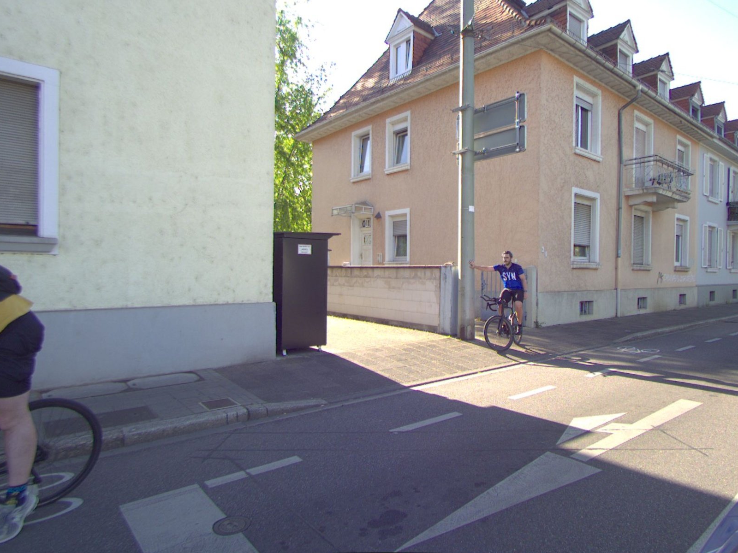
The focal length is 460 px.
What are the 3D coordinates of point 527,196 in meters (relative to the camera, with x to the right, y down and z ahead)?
(4.31, -2.10, 12.22)

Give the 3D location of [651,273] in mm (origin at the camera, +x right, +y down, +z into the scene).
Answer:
(10430, -106, 16479)

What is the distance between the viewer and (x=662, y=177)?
14439 mm

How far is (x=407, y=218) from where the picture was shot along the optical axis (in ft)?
52.4

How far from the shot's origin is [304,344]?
25.2 ft

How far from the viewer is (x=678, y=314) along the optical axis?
15.2 metres

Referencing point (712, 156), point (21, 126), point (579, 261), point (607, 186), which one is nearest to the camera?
point (21, 126)

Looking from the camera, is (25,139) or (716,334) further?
(716,334)

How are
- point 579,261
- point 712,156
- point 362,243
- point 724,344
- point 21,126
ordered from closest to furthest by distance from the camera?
point 21,126 < point 724,344 < point 579,261 < point 362,243 < point 712,156

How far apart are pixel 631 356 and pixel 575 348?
1.16m

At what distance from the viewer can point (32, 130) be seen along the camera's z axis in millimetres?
5508

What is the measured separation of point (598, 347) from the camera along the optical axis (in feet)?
31.2

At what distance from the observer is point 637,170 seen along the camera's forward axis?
15.4 metres

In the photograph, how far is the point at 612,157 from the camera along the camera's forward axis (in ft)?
47.2

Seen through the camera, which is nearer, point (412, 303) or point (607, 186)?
point (412, 303)

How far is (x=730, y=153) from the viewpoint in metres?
22.2

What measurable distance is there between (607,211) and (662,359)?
7.36m

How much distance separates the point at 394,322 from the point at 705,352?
6493 mm

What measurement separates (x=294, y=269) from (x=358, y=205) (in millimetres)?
10922

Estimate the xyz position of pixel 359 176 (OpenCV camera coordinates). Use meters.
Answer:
(-0.39, -3.81, 18.11)

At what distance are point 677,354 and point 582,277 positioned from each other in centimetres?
501

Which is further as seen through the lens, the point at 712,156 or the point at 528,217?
the point at 712,156

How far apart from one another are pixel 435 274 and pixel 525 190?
4.08m
